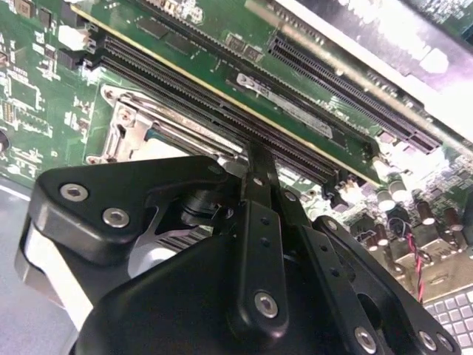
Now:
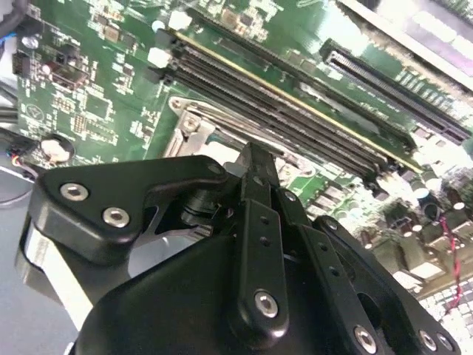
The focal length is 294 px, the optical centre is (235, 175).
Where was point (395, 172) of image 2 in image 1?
[355, 182]
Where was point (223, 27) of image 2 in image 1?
[150, 3]
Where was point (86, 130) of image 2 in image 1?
[17, 119]
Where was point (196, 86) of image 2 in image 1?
[128, 75]
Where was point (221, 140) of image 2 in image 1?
[161, 136]
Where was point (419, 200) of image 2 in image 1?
[385, 212]
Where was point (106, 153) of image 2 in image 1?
[43, 146]
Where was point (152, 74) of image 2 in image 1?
[65, 57]
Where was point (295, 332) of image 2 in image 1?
on the gripper
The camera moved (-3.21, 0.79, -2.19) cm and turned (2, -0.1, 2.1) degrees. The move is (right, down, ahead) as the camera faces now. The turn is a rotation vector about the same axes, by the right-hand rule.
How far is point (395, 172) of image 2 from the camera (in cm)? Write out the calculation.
In image 1: (355, 182)
Lens distortion: small
Corrected for the turn = (355, 182) rotated by (-2, 0.1, -2.1) degrees = (356, 188)
Disparity in x = 356 − 395 = -39 px
Pixels from centre = 356 − 235 = 121 px
Depth = (focal length × move right − pixels from centre × move ahead) / disparity = (294 × (-3.21) − 121 × (-2.19)) / (-39) = (-943.74 − (-264.99)) / (-39) = -678.75 / (-39) = 17.4 cm
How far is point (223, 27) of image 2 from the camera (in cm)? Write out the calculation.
In image 1: (150, 3)
Lens distortion: small
Corrected for the turn = (150, 3) rotated by (-2, 0.1, -2.1) degrees = (146, 20)
Disparity in x = 146 − 223 = -77 px
Pixels from centre = 146 − 235 = -89 px
Depth = (focal length × move right − pixels from centre × move ahead) / disparity = (294 × (-3.21) − (-89) × (-2.19)) / (-77) = (-943.74 − 194.91) / (-77) = -1138.65 / (-77) = 14.8 cm
